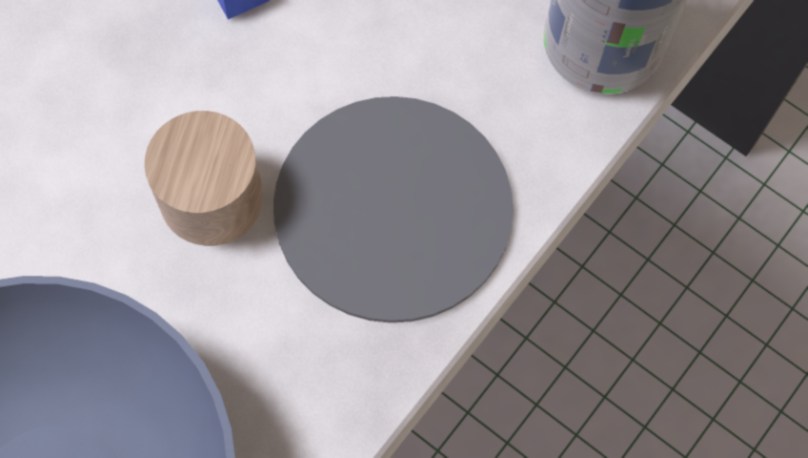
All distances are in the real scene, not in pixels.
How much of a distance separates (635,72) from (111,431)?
0.258 m

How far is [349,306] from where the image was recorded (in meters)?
0.547

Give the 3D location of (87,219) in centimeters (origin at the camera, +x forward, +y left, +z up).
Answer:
(56.2, 13.2, 0.4)

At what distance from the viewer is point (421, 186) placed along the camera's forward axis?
1.856 ft

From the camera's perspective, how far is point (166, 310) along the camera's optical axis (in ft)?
1.802

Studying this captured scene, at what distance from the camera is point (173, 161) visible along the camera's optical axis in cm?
53.0

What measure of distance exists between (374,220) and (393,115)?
4.8 centimetres

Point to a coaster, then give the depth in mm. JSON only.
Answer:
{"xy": [393, 209], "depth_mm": 562}

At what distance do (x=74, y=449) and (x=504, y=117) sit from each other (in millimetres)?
224

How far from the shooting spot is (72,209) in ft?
1.850

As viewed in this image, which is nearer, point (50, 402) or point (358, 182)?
point (50, 402)

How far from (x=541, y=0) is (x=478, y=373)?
86.0 centimetres

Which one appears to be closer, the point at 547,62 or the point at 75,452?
the point at 75,452

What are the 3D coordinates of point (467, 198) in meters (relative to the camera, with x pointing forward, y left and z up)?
(0.564, -0.026, 0.013)

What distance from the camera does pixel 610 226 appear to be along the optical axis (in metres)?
1.483

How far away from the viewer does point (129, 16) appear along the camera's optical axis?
59.6cm

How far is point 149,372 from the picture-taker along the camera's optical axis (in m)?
0.516

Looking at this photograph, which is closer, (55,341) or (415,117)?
(55,341)
